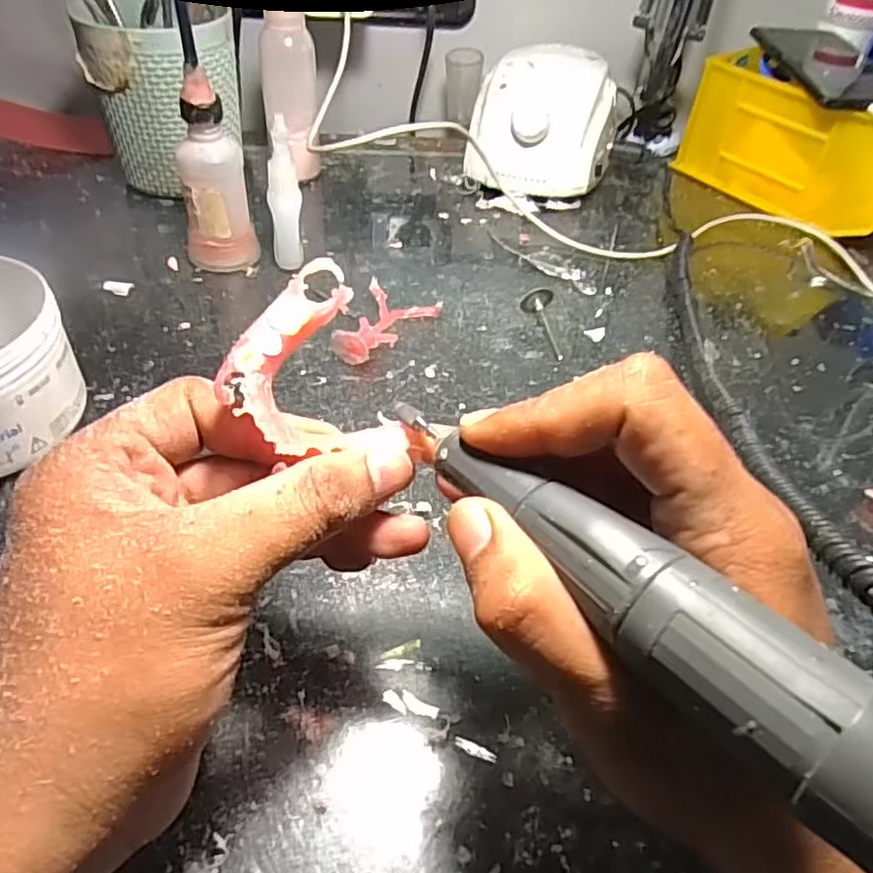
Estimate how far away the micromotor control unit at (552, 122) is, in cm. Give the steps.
Edges: (550, 43), (550, 199)
Real span ≈ 12.1 cm
Span in pixels = 199 − 43 = 156 px
Focal length ≈ 660 px
Depth = focal length × real span / span in pixels = 660 × 12.1 / 156 = 51.2 cm
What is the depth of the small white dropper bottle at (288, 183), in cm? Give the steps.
Edges: (281, 113), (286, 271)
Real span ≈ 9.4 cm
Span in pixels = √((286 − 281)² + (271 − 113)²) = 158 px
Depth = focal length × real span / span in pixels = 660 × 9.4 / 158 = 39.3 cm
